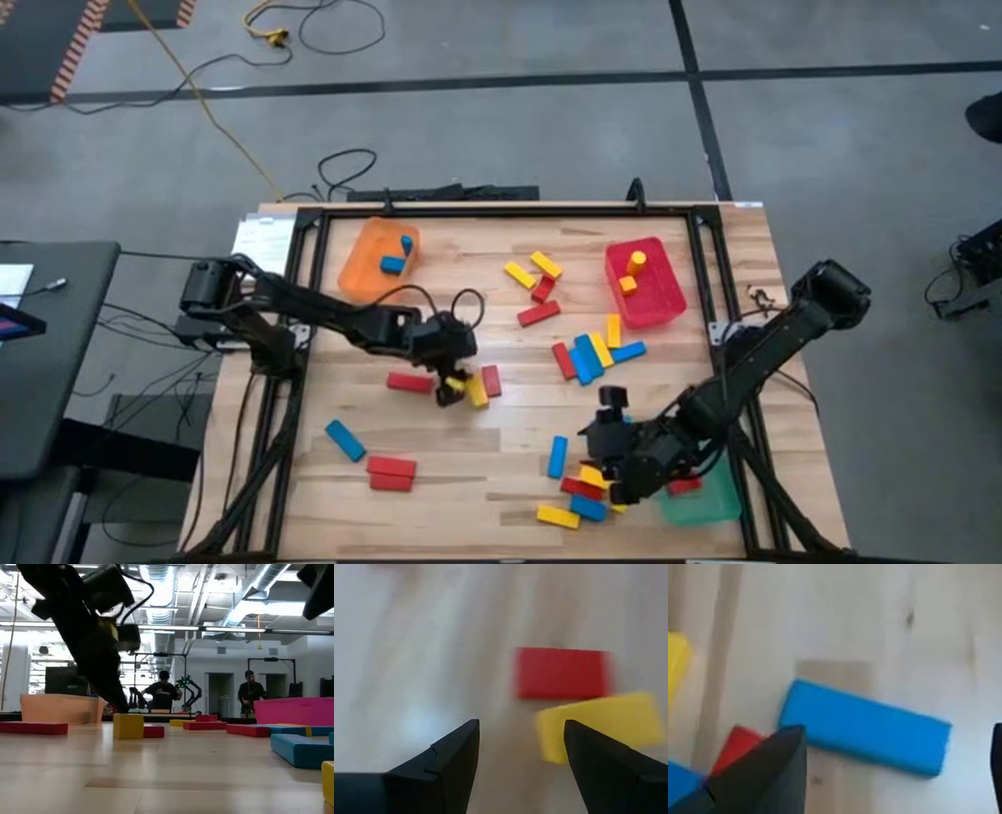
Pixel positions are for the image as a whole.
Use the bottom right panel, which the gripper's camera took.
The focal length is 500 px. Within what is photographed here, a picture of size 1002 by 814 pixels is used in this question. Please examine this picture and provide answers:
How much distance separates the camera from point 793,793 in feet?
0.314

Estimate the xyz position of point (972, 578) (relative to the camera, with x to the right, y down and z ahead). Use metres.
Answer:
(0.074, -0.059, 0.260)

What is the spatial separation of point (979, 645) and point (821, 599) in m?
0.085

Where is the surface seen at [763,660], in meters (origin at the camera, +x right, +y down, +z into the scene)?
(-0.035, -0.014, 0.244)

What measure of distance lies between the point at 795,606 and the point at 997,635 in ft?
0.346

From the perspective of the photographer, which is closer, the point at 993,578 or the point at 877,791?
the point at 877,791

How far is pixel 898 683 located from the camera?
24.3cm

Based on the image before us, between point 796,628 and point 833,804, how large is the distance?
8.7cm

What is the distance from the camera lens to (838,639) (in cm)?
24.8

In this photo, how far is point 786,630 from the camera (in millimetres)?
249

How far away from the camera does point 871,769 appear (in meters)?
0.231

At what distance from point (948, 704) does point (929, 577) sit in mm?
70

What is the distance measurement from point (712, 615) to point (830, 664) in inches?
2.55

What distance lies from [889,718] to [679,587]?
0.419 ft

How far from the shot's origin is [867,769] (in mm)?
231

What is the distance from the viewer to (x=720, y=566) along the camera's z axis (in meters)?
0.259

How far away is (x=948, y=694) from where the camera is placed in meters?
0.242

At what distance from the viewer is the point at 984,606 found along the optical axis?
10.06 inches

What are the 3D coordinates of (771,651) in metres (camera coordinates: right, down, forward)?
(-0.031, -0.019, 0.246)

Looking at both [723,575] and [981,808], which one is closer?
[981,808]
